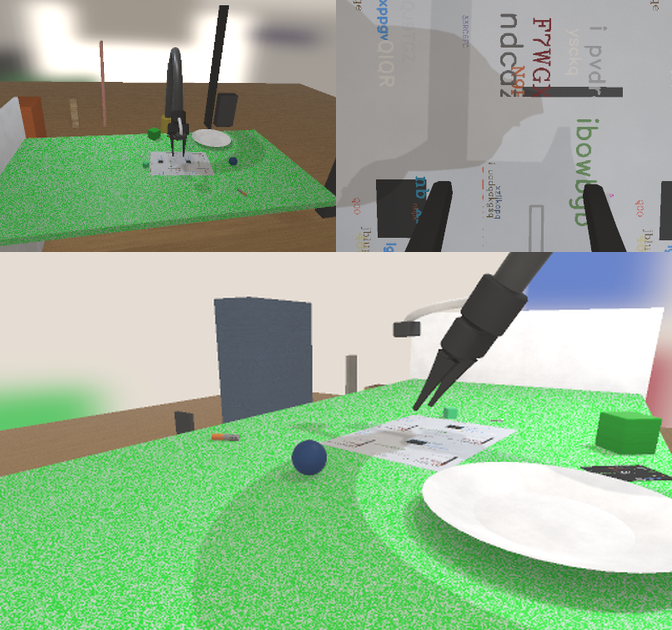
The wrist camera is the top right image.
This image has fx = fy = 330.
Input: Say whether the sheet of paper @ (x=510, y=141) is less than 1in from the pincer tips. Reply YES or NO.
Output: NO
